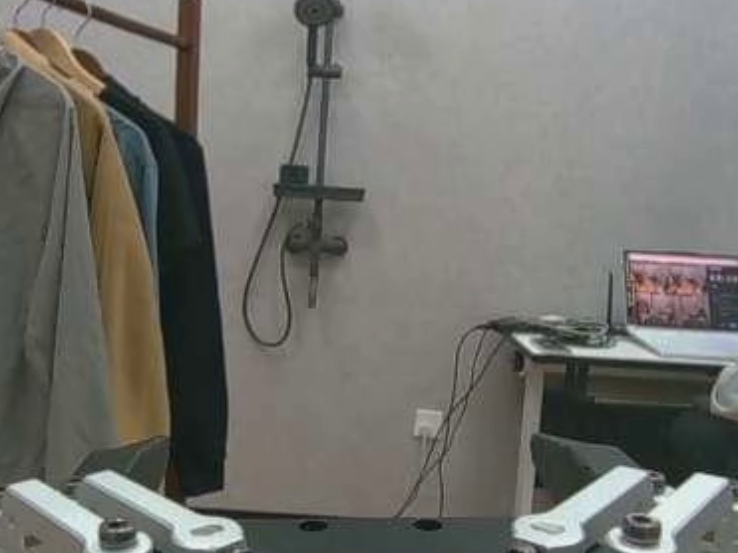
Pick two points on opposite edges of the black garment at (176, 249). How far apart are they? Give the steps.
Physical size: about 63.5 cm
Edge pixels: (149, 109), (222, 483)
Size in pixels = sqrt((222 - 149)^2 + (483 - 109)^2) = 381 px
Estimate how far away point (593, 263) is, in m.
2.44
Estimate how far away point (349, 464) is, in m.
2.52
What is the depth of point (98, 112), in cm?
102.8
